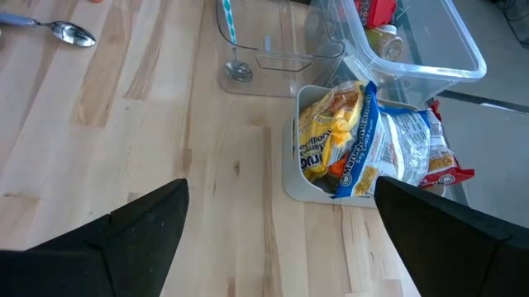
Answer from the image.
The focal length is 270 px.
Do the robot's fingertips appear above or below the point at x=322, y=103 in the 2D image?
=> below
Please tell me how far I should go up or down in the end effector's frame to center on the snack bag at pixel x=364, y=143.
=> 44 millimeters down
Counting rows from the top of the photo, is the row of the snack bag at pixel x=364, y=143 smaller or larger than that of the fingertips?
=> smaller
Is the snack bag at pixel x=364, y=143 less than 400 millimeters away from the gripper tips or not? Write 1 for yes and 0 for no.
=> 1
